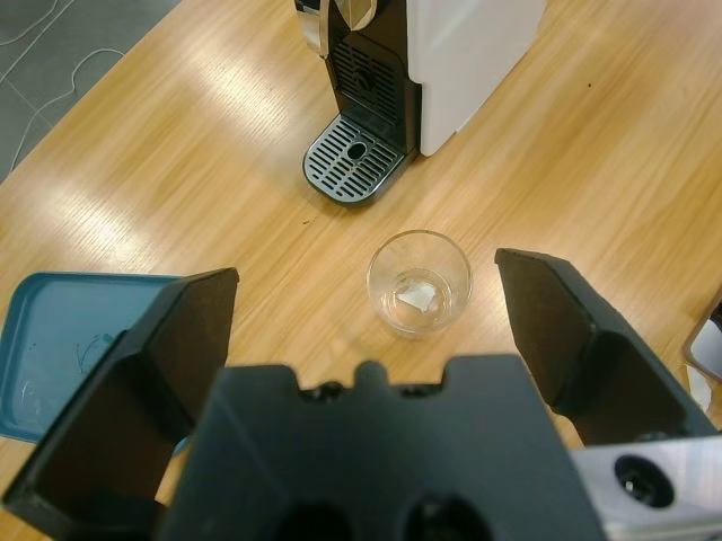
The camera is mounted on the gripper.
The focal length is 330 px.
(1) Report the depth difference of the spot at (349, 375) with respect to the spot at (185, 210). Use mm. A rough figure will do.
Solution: -61
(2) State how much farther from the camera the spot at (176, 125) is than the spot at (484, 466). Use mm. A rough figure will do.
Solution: 345
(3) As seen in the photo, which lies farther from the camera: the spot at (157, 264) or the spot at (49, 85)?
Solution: spot at (49, 85)
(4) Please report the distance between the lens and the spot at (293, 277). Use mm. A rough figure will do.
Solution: 328
